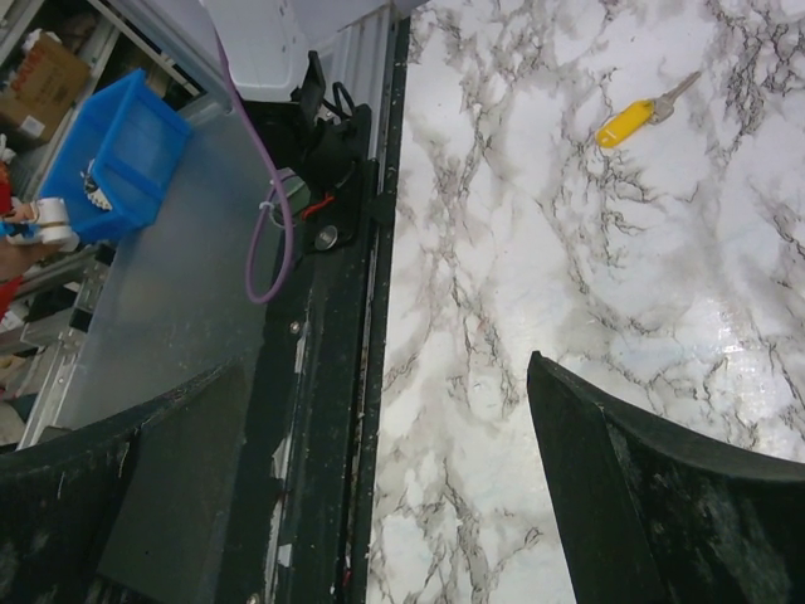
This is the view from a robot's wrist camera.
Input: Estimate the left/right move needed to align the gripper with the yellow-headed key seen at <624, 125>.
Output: The lateral shift required before the jaws line up with the yellow-headed key seen at <624, 125> is 18.4 centimetres to the right.
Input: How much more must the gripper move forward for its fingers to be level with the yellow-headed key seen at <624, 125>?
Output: Only counting the approach direction, the yellow-headed key seen at <624, 125> is forward of the fingertip plane by 28.3 centimetres.
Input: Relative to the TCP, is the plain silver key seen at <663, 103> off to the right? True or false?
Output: True.
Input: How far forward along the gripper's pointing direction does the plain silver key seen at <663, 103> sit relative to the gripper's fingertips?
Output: Measured along the approach axis, the fingertips are short of the plain silver key seen at <663, 103> by 28.8 centimetres.
